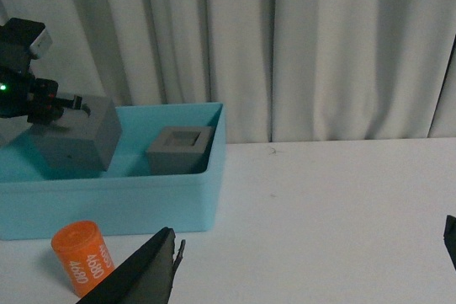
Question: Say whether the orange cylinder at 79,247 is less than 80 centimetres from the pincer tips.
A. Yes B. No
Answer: A. Yes

